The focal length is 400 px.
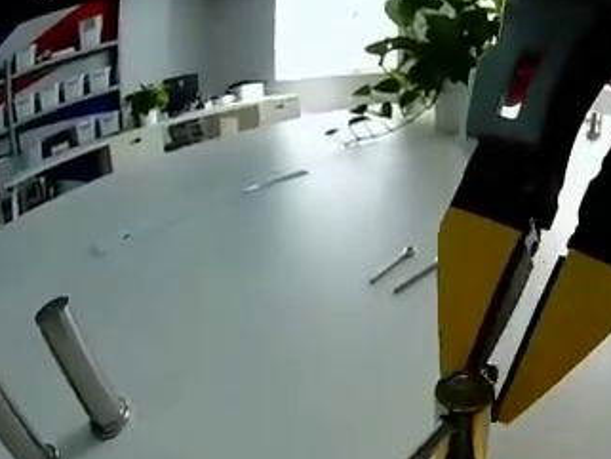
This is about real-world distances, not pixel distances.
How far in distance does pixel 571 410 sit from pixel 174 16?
5900mm

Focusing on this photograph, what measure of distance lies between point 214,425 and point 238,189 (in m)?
0.38

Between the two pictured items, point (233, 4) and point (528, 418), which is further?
point (233, 4)

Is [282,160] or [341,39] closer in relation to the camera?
[282,160]

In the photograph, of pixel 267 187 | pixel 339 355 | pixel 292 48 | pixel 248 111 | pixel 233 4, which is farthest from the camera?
pixel 233 4

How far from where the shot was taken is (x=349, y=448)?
0.454 ft

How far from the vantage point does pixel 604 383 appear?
13.5 centimetres

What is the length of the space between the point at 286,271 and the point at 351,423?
0.480 feet

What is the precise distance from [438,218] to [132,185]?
0.56m

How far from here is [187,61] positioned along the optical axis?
200.07 inches

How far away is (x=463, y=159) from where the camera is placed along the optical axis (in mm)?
552

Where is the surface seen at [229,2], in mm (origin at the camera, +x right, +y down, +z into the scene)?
(-1237, -2925, 4676)

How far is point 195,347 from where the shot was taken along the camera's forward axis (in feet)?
0.72

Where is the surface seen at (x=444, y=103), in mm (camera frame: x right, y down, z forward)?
(259, -259, 753)

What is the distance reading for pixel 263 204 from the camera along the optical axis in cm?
44.1

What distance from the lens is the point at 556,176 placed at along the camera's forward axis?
0.09 meters

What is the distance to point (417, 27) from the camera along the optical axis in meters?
0.78
